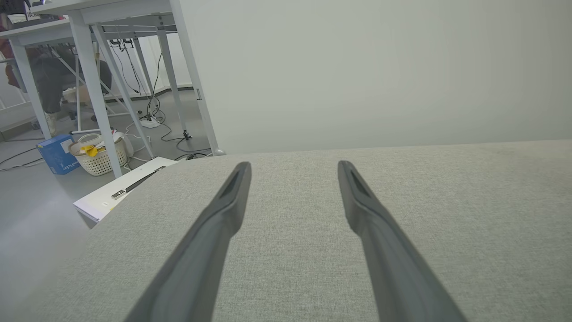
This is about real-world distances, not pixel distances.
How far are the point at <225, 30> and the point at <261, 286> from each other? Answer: roughly 0.55 m
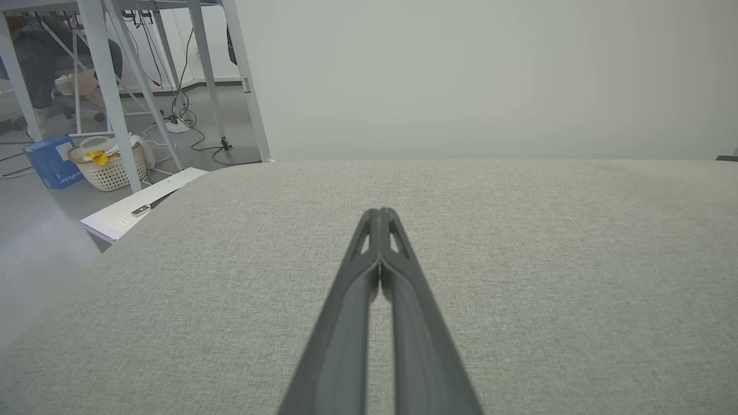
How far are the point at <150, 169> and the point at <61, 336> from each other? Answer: roughly 1.19 m
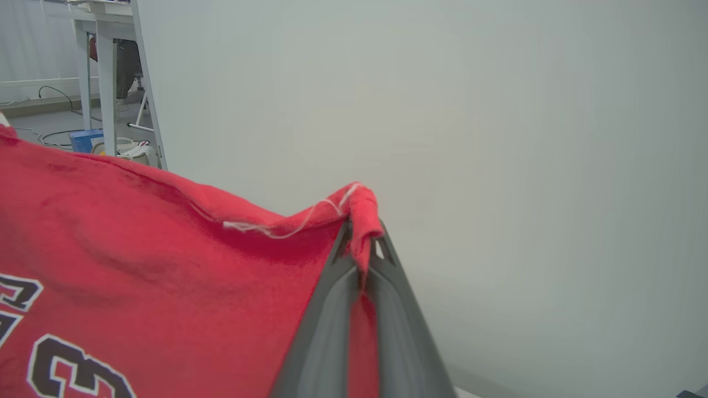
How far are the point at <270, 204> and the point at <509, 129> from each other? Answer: roughly 0.43 m
